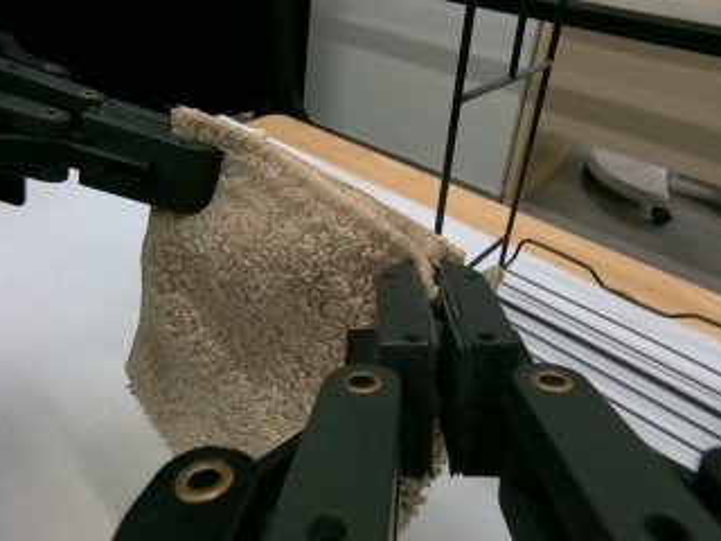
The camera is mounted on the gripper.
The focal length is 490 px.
Is the gap between the camera and the cloth at 339,246 smaller than 0.05 metres? Return a boolean. Answer: False
Is the gap between the camera and the spot at 116,336 smaller than 0.51 metres? Return a boolean. Answer: True
Is the gap between the camera and the spot at 577,77 smaller than 2.6 metres? Return a boolean. Answer: True
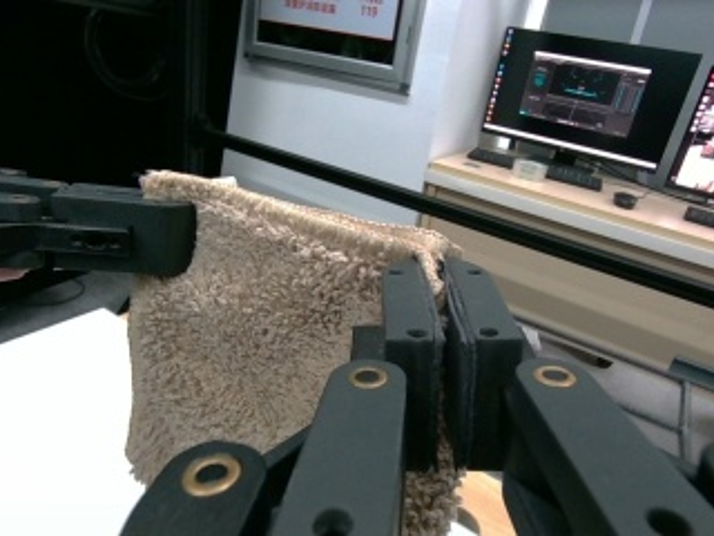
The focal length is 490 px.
Is the gap between the camera and the spot at 523,512 smaller than 0.032 metres? Return a boolean. Answer: False
Is the gap between the camera and the desk at 628,231 smaller than 0.9 metres? Return a boolean. Answer: False
Is the gap between the camera and the spot at 324,88 smaller than 3 metres? Return a boolean. Answer: True
